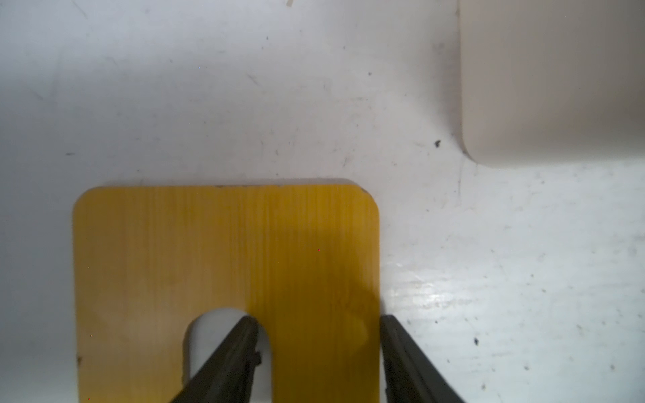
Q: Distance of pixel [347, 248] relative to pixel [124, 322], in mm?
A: Approx. 91 mm
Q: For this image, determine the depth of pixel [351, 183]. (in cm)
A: Approx. 8.7 cm
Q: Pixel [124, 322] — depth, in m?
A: Approx. 0.088 m
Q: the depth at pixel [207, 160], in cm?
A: Approx. 8.8 cm
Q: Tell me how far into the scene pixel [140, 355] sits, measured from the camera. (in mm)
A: Approx. 88 mm
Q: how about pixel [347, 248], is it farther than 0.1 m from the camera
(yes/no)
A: No
